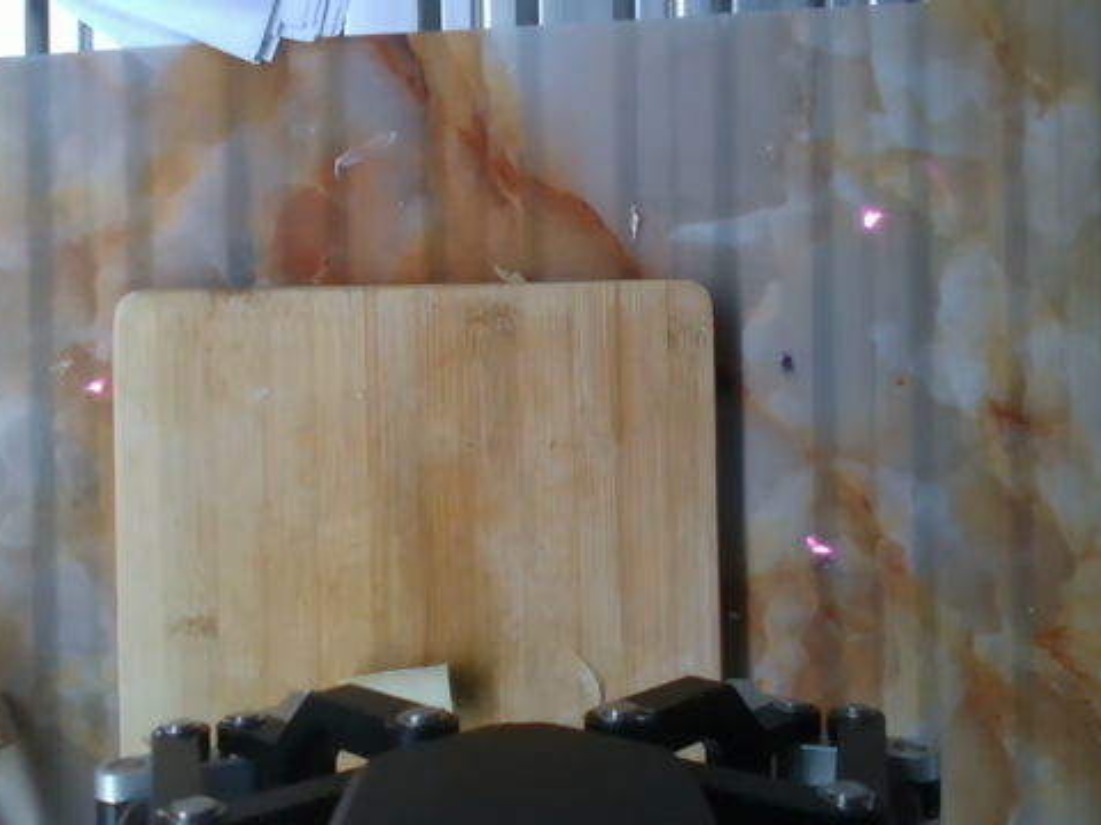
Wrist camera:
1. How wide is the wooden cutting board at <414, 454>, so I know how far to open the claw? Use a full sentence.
From the image, the width of the wooden cutting board at <414, 454> is estimated at 0.149 m.
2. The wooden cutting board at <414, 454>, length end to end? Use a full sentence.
In the real world, the longest dimension of the wooden cutting board at <414, 454> is about 0.233 m.
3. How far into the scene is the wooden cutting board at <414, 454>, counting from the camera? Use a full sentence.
From the viewpoint of this photo, the wooden cutting board at <414, 454> is 0.407 m away.
